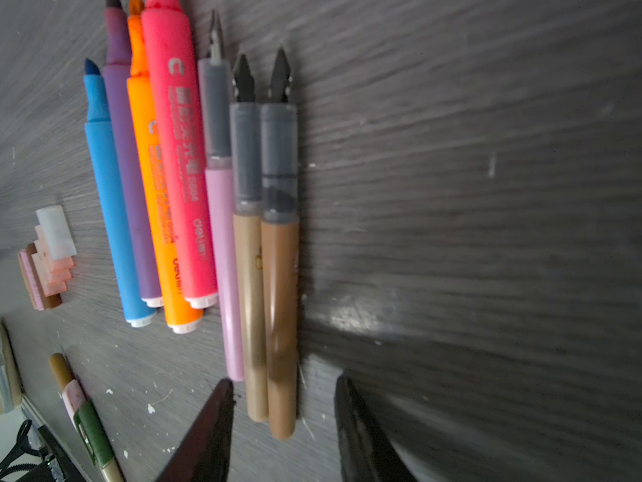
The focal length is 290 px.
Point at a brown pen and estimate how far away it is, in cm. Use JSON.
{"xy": [277, 113], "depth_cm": 7.8}
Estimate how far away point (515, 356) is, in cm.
6.4
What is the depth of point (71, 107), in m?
0.165
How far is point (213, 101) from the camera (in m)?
0.088
